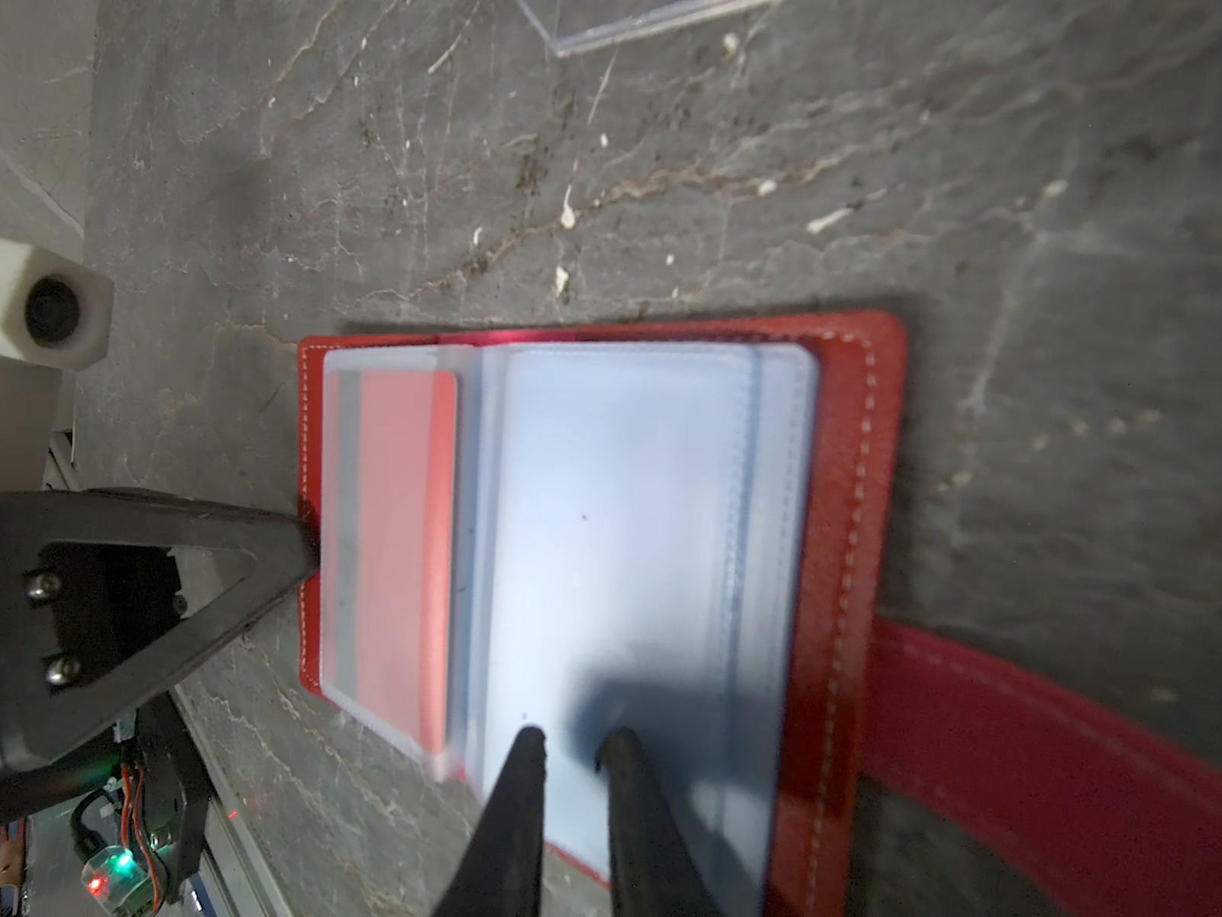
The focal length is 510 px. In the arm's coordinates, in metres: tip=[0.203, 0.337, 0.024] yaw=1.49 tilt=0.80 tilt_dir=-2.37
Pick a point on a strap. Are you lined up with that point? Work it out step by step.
Strap: pixel (1132, 832)
Going straight down, the gripper lands at: (584, 744)
Error right in the picture ≈ 0.073 m
Error up in the picture ≈ 0.008 m (measured parallel to the ground, though from here the point appears below the landing spot)
Picture right, in the arm's axes = (cos(yaw), sin(yaw)) = (cos(1.49), sin(1.49)) = (0.081, 0.997)
Picture up, in the arm's axes = (-sin(yaw), cos(yaw)) = (-0.997, 0.081)
Move = error right * picture right + error up * picture up = 0.073 * (0.081, 0.997) + 0.008 * (-0.997, 0.081) = (-0.002, 0.073) m
Target = tip + move = (0.203, 0.337) + (-0.002, 0.073) = (0.201, 0.410) m
Length of the move = sqrt((-0.002)^2 + 0.073^2) = 0.073 m
Lined up (within 0.02 m)? 0.073 >= 0.02, so no
